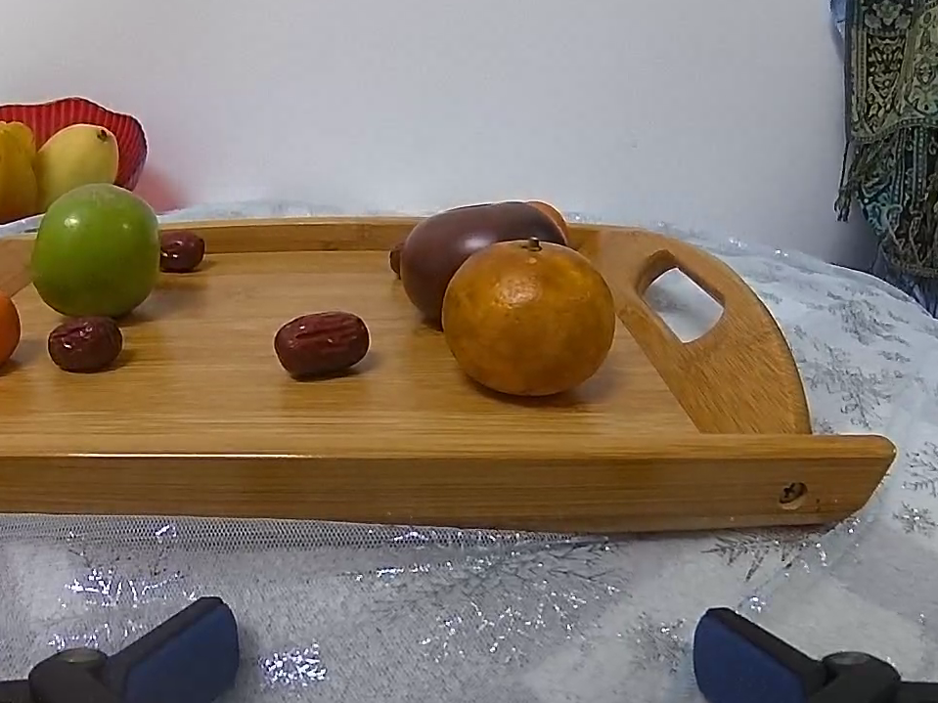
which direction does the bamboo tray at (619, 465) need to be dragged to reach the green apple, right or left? left
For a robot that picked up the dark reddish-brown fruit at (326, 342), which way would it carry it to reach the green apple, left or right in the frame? left
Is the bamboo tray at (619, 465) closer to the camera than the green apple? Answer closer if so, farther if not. closer
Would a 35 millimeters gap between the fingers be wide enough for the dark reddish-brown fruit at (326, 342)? yes
